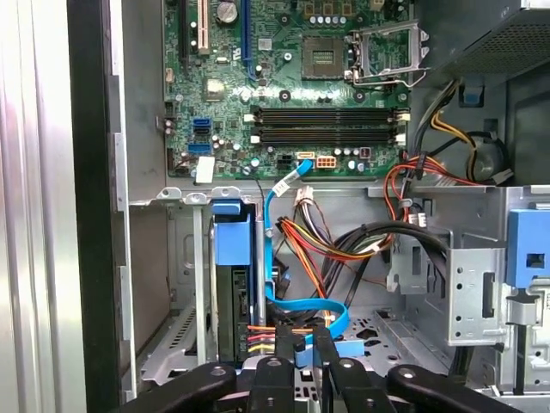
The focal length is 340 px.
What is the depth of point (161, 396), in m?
0.093
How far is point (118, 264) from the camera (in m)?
0.197
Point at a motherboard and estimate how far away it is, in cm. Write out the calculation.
Pixel: (264, 96)
Endpoints: (165, 89), (408, 89)
Span in pixels = 408 - 165 = 243 px
Real span ≈ 24.3 cm
Distance = focal length × real span / span in pixels = 340 × 24.3 / 243 = 34.0 cm
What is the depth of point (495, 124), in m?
0.353
